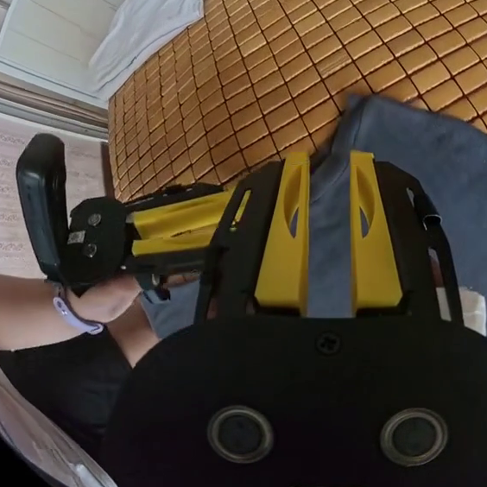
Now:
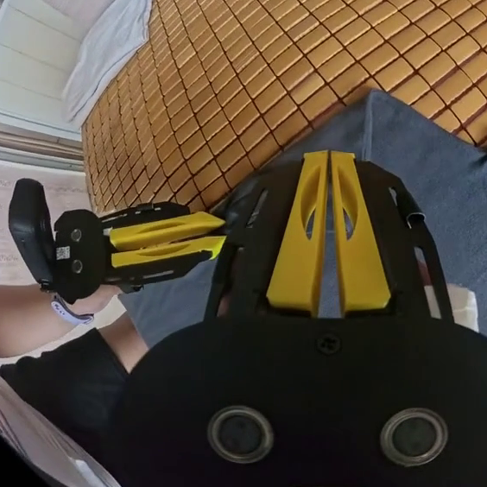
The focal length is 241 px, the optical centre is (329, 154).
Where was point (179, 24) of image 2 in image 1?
[243, 4]
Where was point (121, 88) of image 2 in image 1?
[164, 65]
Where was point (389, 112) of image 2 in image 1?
out of view
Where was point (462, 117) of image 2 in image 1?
out of view
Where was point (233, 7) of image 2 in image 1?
out of view
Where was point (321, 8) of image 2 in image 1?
[425, 24]
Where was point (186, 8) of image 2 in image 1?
out of view
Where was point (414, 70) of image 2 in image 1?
out of view
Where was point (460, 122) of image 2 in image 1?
out of view
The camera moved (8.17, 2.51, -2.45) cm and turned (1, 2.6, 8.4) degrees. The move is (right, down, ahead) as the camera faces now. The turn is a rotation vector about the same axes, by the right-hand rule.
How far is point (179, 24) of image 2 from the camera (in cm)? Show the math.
Same point in image 1: (243, 4)
Lens distortion: too large to triangulate
Depth ≈ 32.7 cm
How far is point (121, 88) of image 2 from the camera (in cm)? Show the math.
Same point in image 1: (164, 65)
Lens distortion: too large to triangulate
Depth ≈ 35.3 cm
